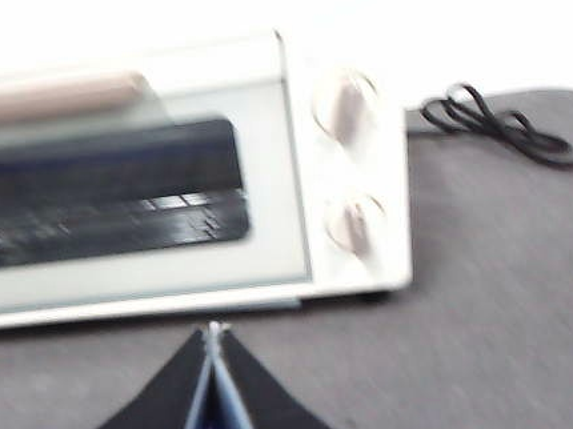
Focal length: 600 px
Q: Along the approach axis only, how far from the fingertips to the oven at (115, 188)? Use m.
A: 0.252 m
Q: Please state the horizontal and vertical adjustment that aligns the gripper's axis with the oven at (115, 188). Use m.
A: 0.065 m to the left and 0.044 m down
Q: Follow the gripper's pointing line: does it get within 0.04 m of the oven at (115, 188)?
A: no
